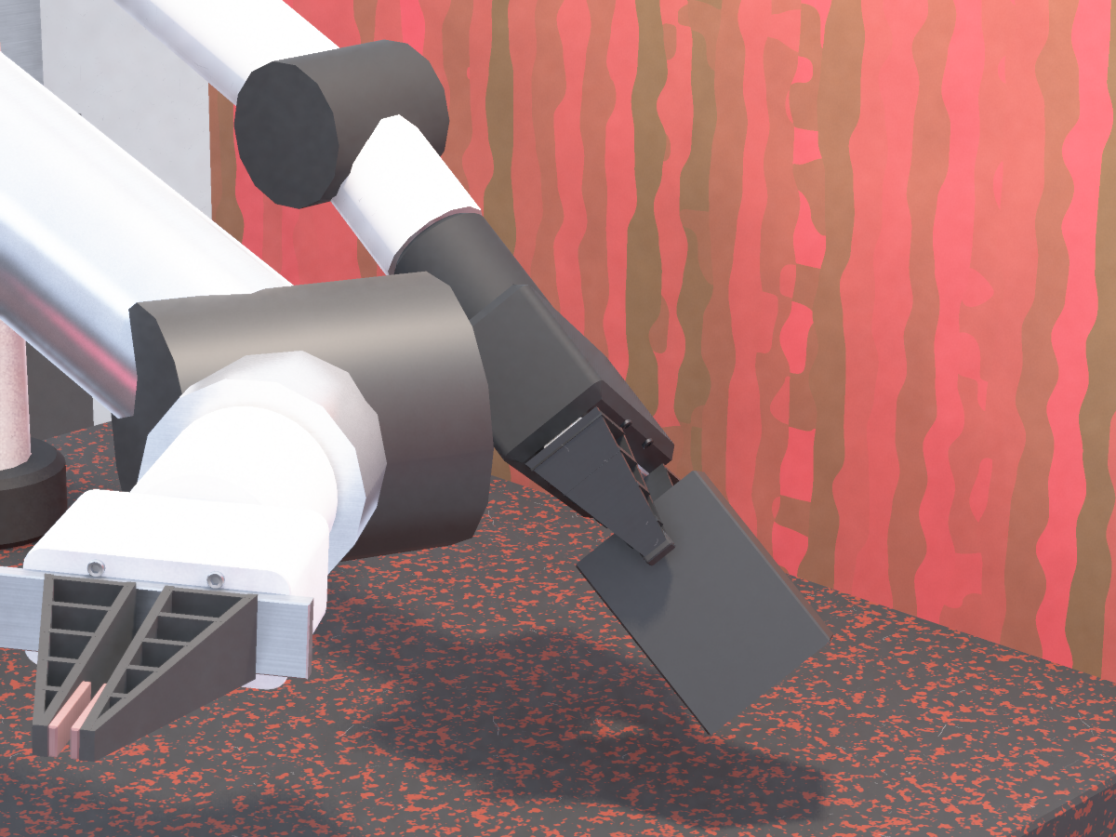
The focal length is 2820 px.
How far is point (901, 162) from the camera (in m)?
1.226
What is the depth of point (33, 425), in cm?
168.3
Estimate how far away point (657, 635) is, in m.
1.060
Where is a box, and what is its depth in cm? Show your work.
Position in the image: (708, 604)
Opposite edges: (642, 650), (766, 551)
Size in pixels = sqrt((766 - 642)**2 + (650 - 551)**2) = 159 px
Physical size ~ 6.0 cm
Distance = focal length * physical size / size in pixels = 2820 * 6.0 / 159 = 106.4 cm
